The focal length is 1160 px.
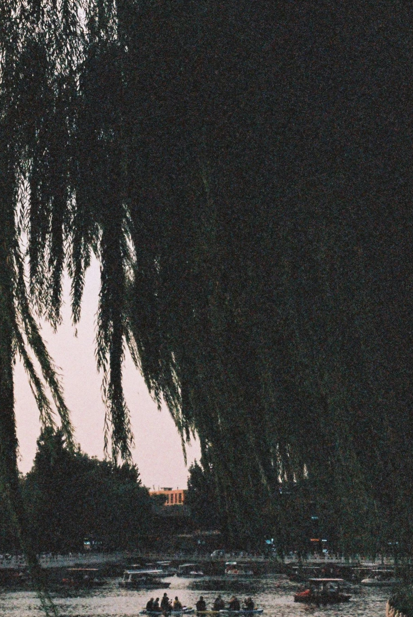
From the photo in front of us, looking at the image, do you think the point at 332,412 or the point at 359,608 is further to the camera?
the point at 359,608

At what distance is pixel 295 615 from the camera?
73.4 m

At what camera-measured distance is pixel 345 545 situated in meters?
8.49

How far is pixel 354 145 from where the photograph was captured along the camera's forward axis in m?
6.35

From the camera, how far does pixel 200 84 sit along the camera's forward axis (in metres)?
6.32

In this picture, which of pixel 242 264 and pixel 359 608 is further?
pixel 359 608

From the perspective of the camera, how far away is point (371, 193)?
637cm

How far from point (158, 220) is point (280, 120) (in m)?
0.86

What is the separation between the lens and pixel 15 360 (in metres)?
5.88

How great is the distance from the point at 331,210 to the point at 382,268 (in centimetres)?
44

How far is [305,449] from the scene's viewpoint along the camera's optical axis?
6469 millimetres

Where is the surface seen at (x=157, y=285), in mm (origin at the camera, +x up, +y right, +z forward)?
(127, -270, 6289)

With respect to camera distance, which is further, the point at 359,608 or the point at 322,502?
the point at 359,608

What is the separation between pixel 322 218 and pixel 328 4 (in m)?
1.17

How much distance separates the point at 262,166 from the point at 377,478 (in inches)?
73.8

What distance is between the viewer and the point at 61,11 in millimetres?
6504

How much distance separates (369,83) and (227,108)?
0.78 meters

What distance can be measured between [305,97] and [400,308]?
1276 mm

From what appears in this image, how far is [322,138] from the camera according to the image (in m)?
6.35

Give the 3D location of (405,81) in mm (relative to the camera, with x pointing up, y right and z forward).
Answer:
(1233, 1077, 6347)

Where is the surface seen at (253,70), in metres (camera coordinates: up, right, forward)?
(1.30, 0.25, 6.34)
